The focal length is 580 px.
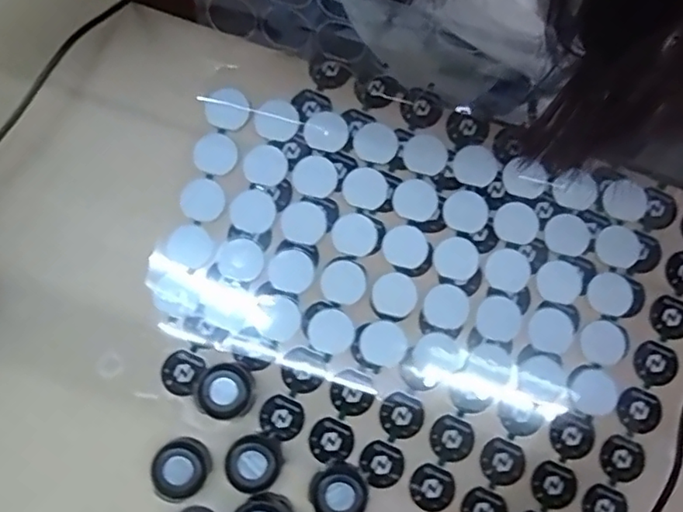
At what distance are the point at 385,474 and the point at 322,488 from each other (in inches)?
1.37

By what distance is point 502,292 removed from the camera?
32.2 centimetres

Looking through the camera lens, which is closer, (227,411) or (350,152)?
(227,411)

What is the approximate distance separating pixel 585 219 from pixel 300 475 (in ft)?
0.696

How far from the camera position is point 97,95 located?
340 millimetres

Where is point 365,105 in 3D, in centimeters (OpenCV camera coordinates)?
(1.4, -8.7, 33.8)

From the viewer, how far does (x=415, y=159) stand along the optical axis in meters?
0.334

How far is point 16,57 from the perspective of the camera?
327mm

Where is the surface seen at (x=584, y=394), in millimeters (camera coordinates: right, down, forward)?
(132, 75, 316)

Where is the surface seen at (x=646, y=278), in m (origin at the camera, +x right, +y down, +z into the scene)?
(0.172, 0.013, 0.328)

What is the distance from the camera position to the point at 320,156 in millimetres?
332

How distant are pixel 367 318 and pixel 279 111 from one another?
0.130 metres

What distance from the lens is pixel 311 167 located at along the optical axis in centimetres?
33.2

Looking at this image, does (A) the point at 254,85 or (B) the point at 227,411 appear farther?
(A) the point at 254,85

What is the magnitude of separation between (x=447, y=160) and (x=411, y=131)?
2.7 centimetres

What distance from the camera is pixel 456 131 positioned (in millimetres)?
336

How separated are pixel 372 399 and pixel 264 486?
0.232 feet

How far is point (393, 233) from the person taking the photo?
326 millimetres

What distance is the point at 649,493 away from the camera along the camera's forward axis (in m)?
0.304

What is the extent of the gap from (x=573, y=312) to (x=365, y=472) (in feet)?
0.471
